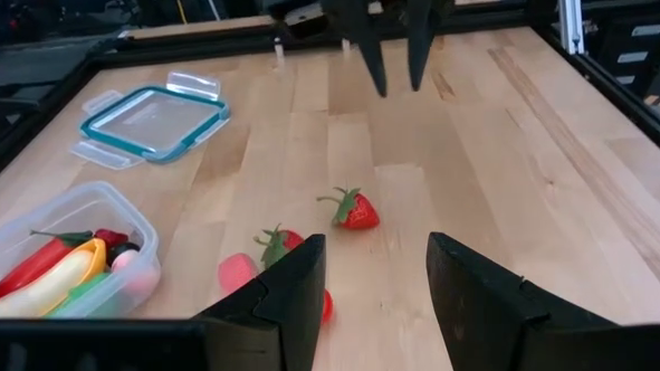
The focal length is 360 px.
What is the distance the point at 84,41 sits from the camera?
9.938 ft

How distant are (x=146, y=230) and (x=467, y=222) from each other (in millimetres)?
251

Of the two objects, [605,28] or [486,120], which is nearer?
[486,120]

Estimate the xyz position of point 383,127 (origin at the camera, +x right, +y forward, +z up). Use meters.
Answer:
(0.062, 0.412, 0.066)

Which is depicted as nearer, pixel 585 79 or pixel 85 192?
pixel 85 192

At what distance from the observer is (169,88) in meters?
0.513

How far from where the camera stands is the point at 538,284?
0.254 m

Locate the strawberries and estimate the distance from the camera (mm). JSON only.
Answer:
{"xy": [356, 211], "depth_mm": 299}

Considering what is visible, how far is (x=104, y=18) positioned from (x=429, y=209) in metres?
3.188

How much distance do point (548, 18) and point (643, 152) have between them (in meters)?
0.315

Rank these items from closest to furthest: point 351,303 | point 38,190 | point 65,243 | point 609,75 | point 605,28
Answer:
1. point 351,303
2. point 65,243
3. point 38,190
4. point 609,75
5. point 605,28

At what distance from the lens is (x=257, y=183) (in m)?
0.366

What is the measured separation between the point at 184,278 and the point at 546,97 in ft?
1.431

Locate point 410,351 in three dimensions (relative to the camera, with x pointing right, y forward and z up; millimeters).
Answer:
(52, 231, -108)

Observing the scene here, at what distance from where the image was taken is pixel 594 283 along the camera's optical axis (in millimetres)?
249

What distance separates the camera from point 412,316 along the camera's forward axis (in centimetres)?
24.8

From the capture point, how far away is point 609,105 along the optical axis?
40.0 centimetres

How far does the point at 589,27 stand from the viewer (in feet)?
1.852
